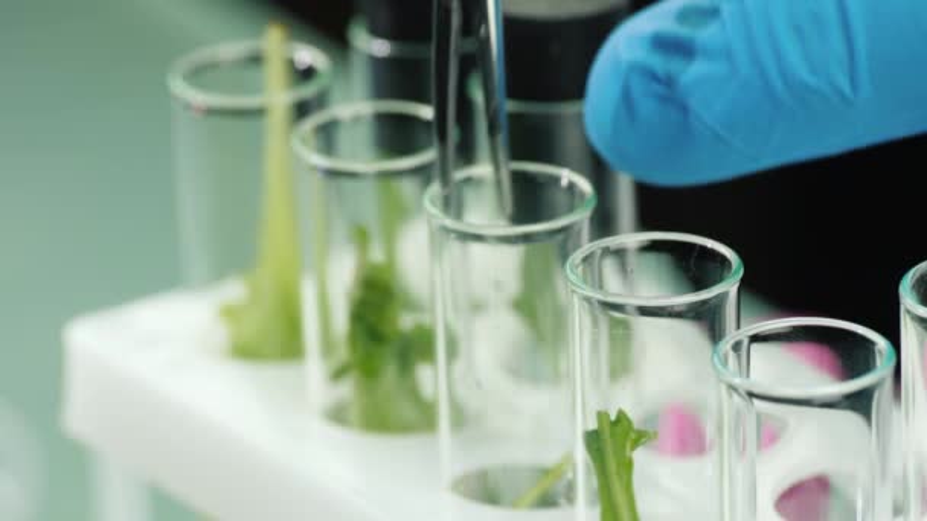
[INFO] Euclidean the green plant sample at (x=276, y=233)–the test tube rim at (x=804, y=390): 4 inches
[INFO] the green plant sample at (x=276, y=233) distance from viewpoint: 12 inches
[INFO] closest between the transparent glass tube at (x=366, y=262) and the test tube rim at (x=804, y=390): the test tube rim
